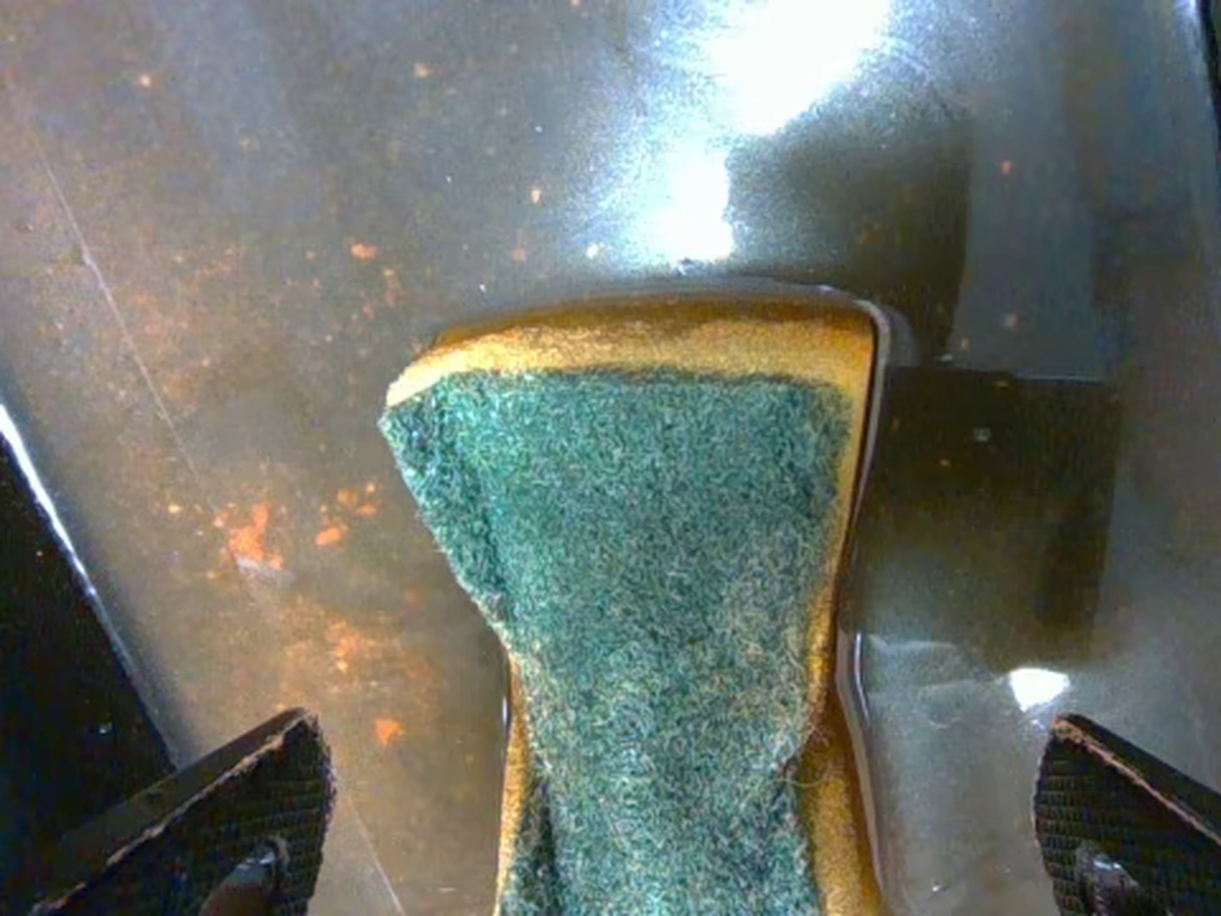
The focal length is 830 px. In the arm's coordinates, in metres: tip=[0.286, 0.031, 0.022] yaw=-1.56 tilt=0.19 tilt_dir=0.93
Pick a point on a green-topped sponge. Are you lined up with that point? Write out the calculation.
Green-topped sponge: at (665, 561)
Where the gripper would land: (678, 754)
Error right in the image: about -0.002 m
Error up in the image: about 0.024 m
Image right, in the arm's axes = (cos(yaw), sin(yaw)) = (cos(-1.56), sin(-1.56)) = (0.011, -1.000)
Image up, in the arm's axes = (-sin(yaw), cos(yaw)) = (1.000, 0.011)
Move = error right * image right + error up * image up = -0.002 * (0.011, -1.000) + 0.024 * (1.000, 0.011) = (0.024, 0.002) m
Target = tip + move = (0.286, 0.031) + (0.024, 0.002) = (0.310, 0.033) m
Length of the move = sqrt(0.024^2 + 0.002^2) = 0.024 m
Lined up (within 0.02 m)? 0.024 >= 0.02, so no
